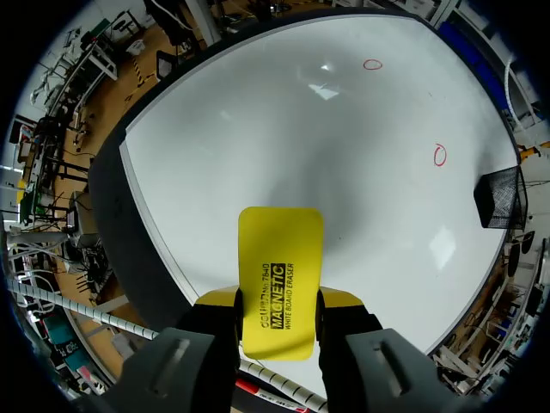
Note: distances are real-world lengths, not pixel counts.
The spot at pixel (262,173) to the spot at pixel (210,218), how far?
Answer: Just about 2.7 inches.
Depth to the spot at pixel (435,195), please.
Answer: Estimated at 6.4 inches.
Not the pixel distance, the real one: how far is the spot at pixel (143,167) from the spot at pixel (229,224)?
Answer: My estimate is 5.9 inches.
